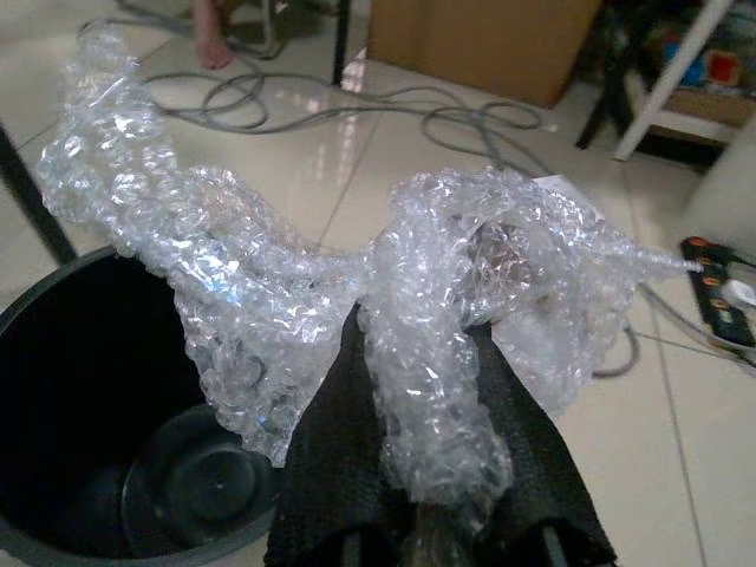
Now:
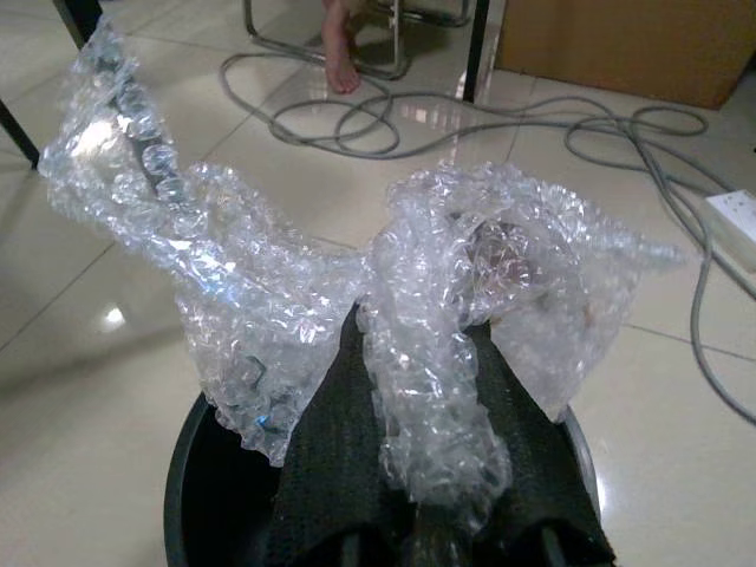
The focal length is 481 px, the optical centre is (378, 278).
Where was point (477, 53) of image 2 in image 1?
[343, 41]
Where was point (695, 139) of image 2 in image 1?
[530, 132]
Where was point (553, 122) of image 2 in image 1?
[412, 109]
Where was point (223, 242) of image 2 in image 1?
moved
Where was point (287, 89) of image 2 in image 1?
[154, 59]
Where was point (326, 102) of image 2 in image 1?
[195, 75]
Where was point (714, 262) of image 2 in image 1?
hidden
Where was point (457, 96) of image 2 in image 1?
[326, 79]
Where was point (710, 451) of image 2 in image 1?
hidden
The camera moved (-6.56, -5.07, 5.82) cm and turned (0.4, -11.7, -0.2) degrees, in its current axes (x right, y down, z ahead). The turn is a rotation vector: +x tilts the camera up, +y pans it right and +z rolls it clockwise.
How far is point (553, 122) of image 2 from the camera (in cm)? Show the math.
Match in image 1: (412, 109)
Lens distortion: small
Without the rotation = (412, 109) rotated by (-0.4, 11.7, 0.2) degrees = (514, 107)
Parallax in x = 514 − 553 = -39 px
Pixels from centre = 514 − 378 = 136 px
Depth = (focal length × move right − pixels from centre × move ahead) ÷ parallax = (481 × (-6.56) − 136 × 5.82) ÷ (-39) = (-3155.36 − 791.52) ÷ (-39) = -3946.88 ÷ (-39) = 101.2 cm
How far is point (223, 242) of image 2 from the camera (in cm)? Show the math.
Match in image 1: it moved, so can't triangulate
Estimated depth ≈ 13.1 cm
